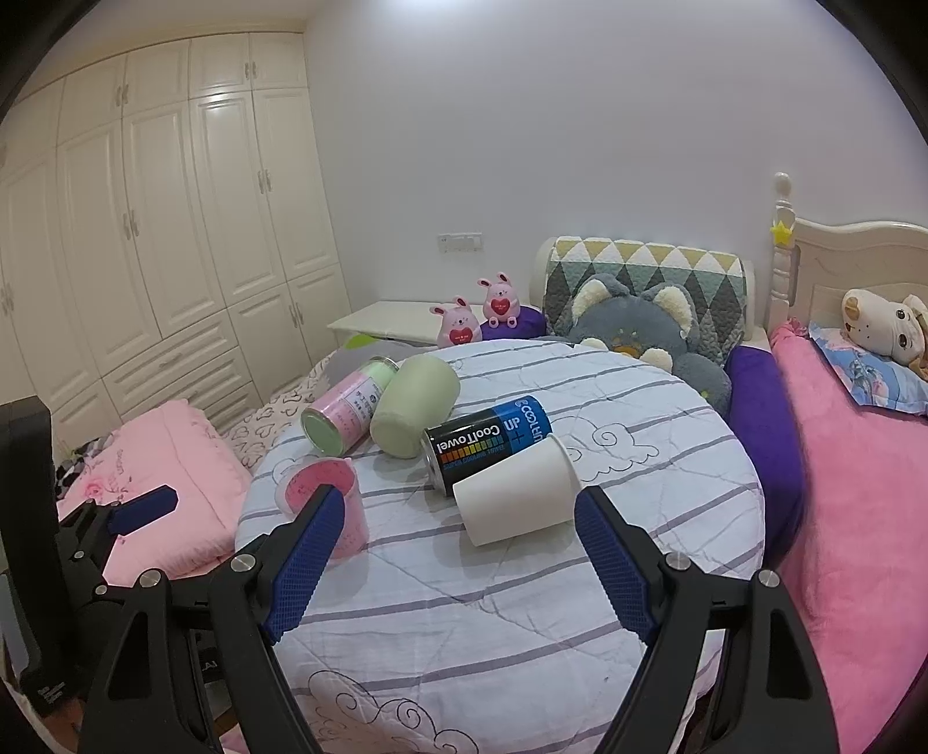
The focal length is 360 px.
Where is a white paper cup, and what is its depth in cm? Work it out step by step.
Pixel: (526, 493)
Opposite edges: (463, 518), (574, 471)
Apparent size = √((574 - 463)² + (518 - 471)²) = 121 px
Actual size ≈ 8.5 cm
Distance = focal length × actual size / apparent size = 360 × 8.5 / 121 = 25.3 cm
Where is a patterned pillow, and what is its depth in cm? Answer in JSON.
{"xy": [713, 276], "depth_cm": 80.9}
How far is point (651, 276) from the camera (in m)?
0.919
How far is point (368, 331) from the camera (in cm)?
156.1
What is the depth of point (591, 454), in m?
0.335
